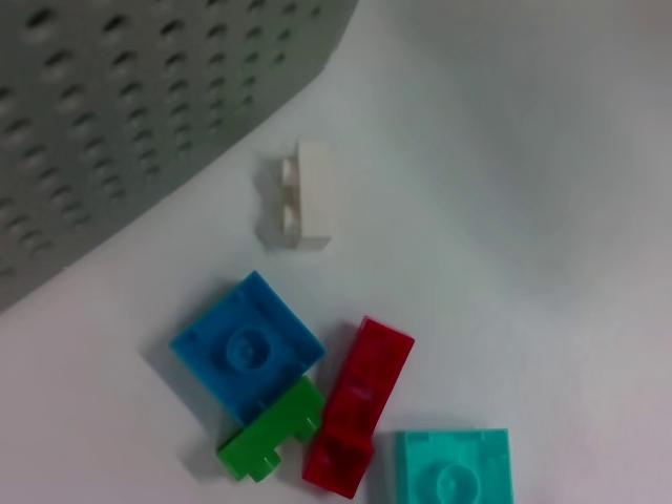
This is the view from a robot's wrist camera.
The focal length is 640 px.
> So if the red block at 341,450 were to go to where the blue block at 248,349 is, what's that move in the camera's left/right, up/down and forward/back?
left 1.0 inches, up 1.1 inches, forward 0.2 inches
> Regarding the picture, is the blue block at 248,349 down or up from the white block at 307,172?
down
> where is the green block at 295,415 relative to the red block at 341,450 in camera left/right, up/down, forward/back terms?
left 0.5 inches, up 0.4 inches, back 0.1 inches
